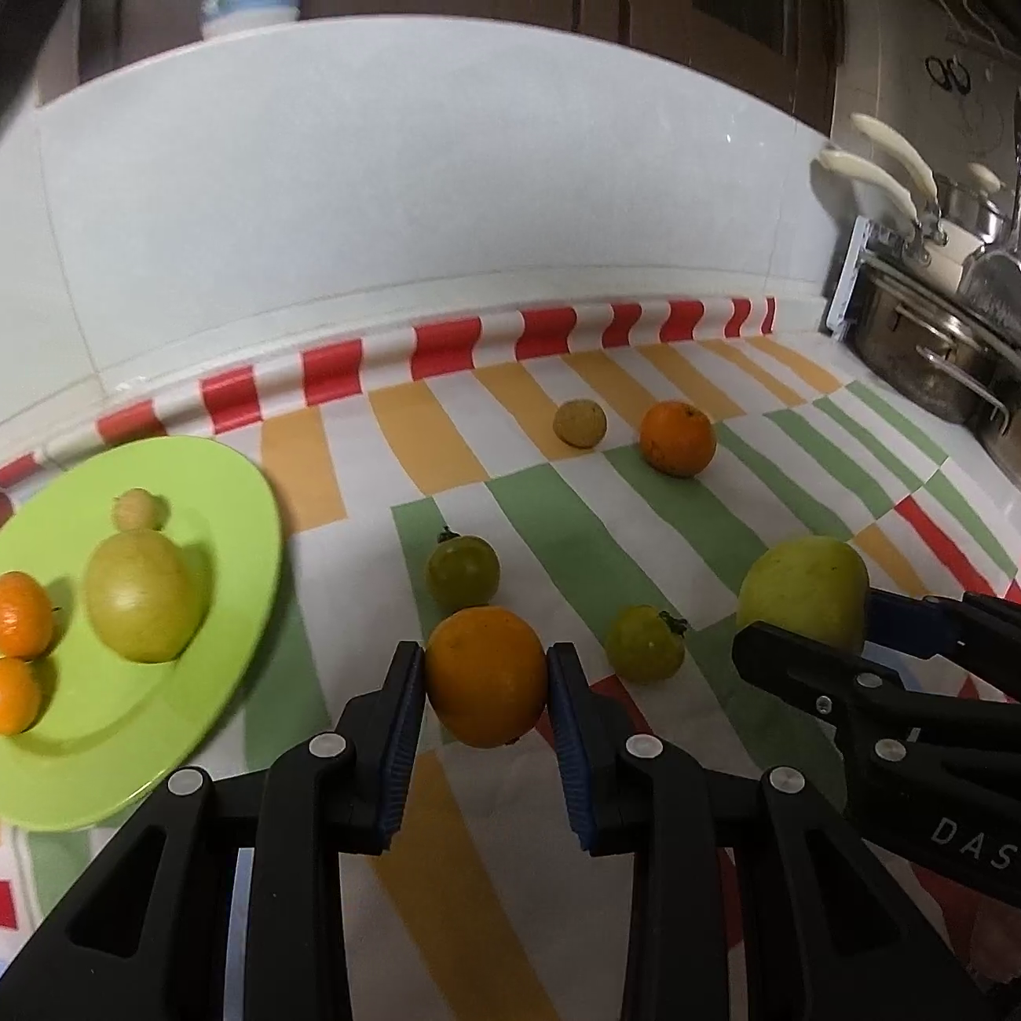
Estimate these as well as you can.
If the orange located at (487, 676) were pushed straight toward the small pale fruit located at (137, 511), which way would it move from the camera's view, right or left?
left
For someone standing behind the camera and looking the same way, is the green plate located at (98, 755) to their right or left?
left
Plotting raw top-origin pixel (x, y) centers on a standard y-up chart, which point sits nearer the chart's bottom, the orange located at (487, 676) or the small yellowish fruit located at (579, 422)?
the small yellowish fruit
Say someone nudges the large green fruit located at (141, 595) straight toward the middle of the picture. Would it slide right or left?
right
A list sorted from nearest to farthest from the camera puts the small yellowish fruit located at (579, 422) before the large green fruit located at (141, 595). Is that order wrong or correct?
wrong
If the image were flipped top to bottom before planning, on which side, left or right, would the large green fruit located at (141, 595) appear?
left
